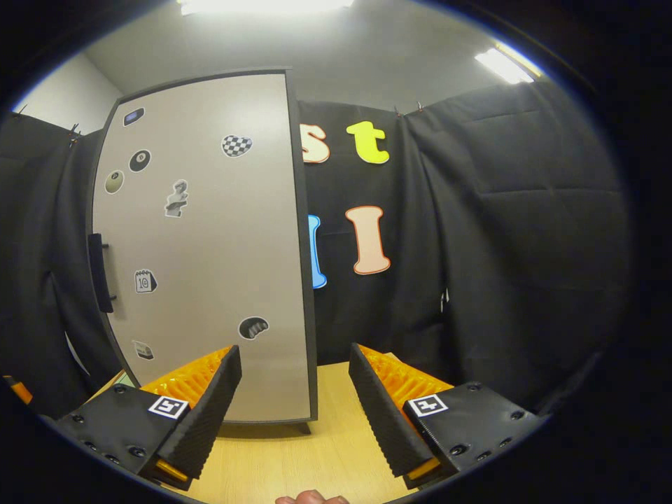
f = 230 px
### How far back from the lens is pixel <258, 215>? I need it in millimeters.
304mm.

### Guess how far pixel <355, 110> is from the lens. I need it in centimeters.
109.5cm.

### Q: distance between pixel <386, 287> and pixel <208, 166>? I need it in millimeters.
958mm.

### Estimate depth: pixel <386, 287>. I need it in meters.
1.060m.

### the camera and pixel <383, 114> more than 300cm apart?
No.

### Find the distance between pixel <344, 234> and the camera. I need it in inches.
43.2in.

